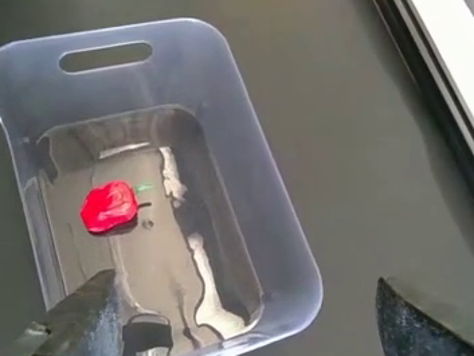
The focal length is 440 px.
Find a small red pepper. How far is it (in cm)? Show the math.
Pixel: (109, 210)
Edges: (81, 218), (135, 194)
Size in the image = sqrt((135 - 81)^2 + (218 - 194)^2) = 59 px
Real size ≈ 4.0 cm
Depth = focal length * real size / size in the image = 440 * 4.0 / 59 = 29.8 cm
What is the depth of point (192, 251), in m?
0.306
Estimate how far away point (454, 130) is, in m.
0.369
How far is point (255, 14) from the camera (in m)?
0.386
